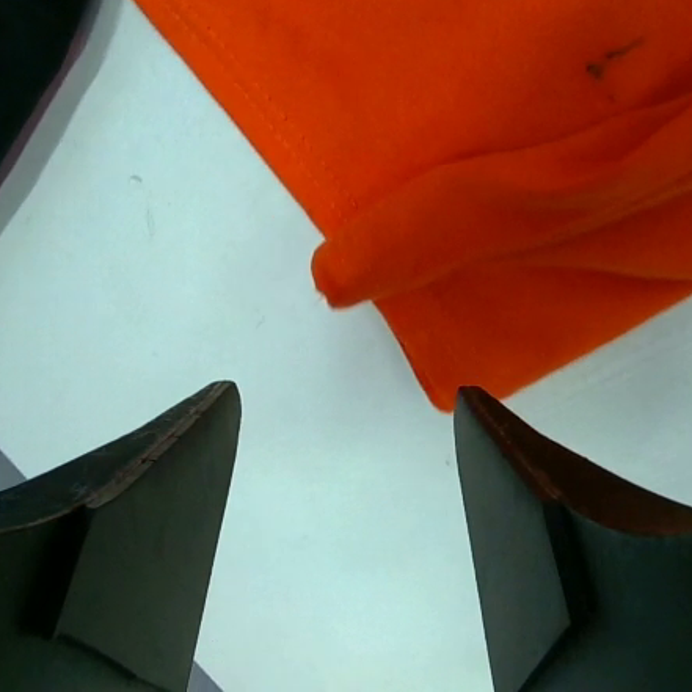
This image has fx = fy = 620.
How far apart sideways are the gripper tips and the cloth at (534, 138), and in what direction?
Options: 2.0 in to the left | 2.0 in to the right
2.0 in to the right
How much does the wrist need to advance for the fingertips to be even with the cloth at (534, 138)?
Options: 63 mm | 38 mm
63 mm
